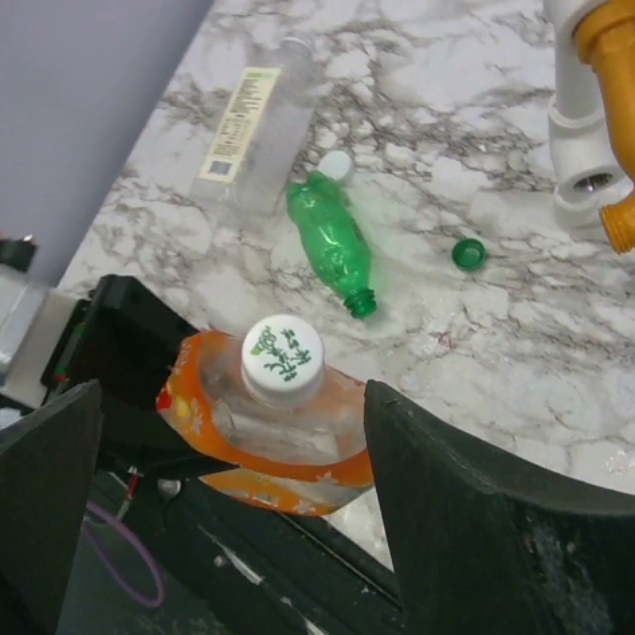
> If the items were numbered upward starting from the bottom of the picture, which of the green bottle near (x=332, y=238) or the white cap near (x=283, y=348) gets the larger number?
A) the white cap
B) the green bottle
B) the green bottle
> Cropping slivers off the image's lower edge, which object is lost sooner, the white cap near (x=283, y=348) or the green cap near (x=469, y=251)?
A) the white cap
B) the green cap
A) the white cap
> If the green bottle near (x=332, y=238) should be pushed away from the green cap near (x=469, y=251), do the fingers go on its left or right side in the camera image?
A) left
B) right
B) right
> To stretch a string straight from the camera to one object, which needs the shorter string, the white cap near (x=283, y=348) or the green bottle near (x=332, y=238)?
A) the white cap
B) the green bottle
A) the white cap
> Viewing this photo upside down, on which side of the white cap near (x=283, y=348) does the green cap near (x=469, y=251) appear: left or right?
A) right
B) left
B) left
